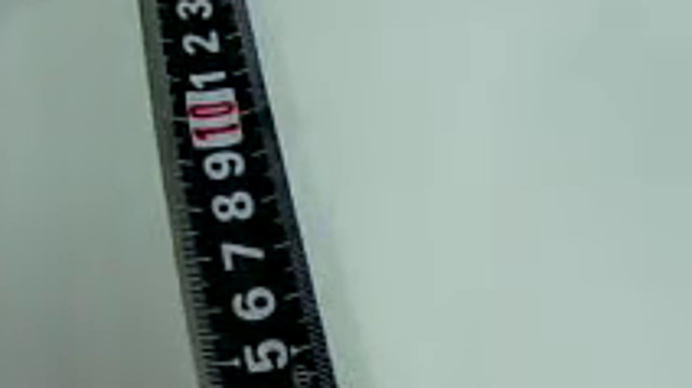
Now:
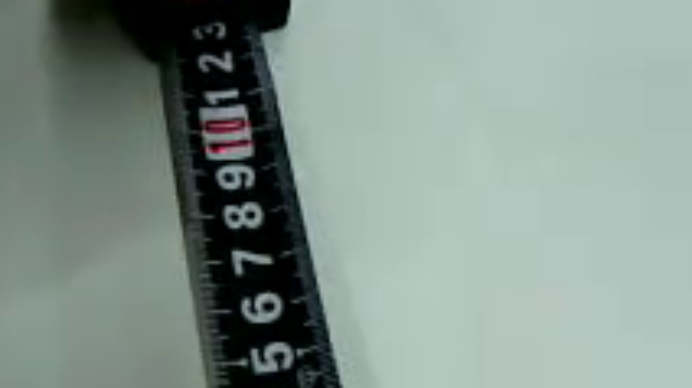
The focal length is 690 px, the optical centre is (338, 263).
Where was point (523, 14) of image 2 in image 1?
out of view
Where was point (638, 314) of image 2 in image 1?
[523, 19]
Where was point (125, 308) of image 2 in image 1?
[75, 24]
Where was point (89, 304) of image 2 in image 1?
[46, 25]
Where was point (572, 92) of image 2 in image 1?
out of view
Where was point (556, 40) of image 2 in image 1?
out of view
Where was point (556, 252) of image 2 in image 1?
out of view
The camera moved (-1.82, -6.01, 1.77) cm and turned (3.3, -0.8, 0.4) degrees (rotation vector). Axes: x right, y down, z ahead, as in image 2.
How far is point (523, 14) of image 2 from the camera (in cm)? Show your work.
Match in image 1: out of view, so can't triangulate
Depth by eye ≈ 16.1 cm
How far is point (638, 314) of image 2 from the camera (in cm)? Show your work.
Match in image 1: (523, 19)
Lens distortion: too large to triangulate
Depth by eye ≈ 13.7 cm
